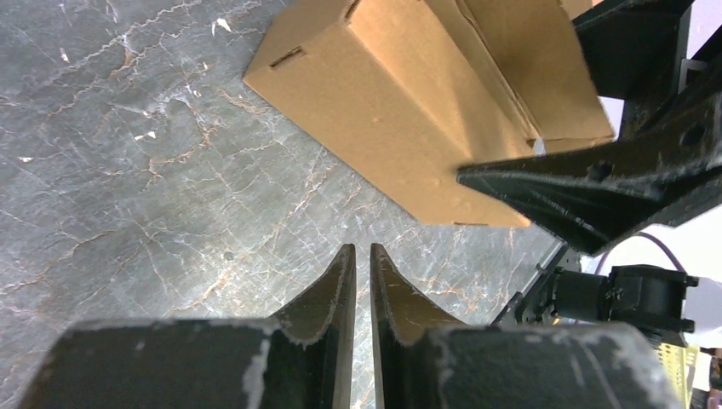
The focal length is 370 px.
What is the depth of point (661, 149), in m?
0.121
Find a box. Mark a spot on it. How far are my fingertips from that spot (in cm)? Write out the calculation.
Where the fingertips would meet: at (362, 251), depth ≈ 14.9 cm
Box: at (427, 94), depth ≈ 17.5 cm
Forward = object depth − fingertip depth = 17.5 − 14.9 = 2.6 cm
Right of the fingertips ≈ 3.1 cm
Down from the fingertips ≈ -7.2 cm
Total distance = √(forward² + right² + down²) = √(2.6² + 3.1² + (-7.2)²) = 8.3 cm
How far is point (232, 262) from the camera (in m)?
0.205
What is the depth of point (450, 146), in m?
0.191
